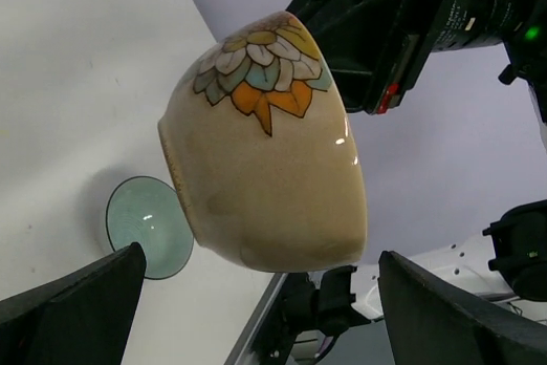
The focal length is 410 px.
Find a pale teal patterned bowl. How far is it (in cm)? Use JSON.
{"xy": [144, 211], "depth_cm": 46.8}
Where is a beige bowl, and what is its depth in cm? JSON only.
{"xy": [260, 150], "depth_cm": 13.6}
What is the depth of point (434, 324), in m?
0.096
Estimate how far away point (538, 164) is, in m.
0.688
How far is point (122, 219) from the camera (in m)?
0.446
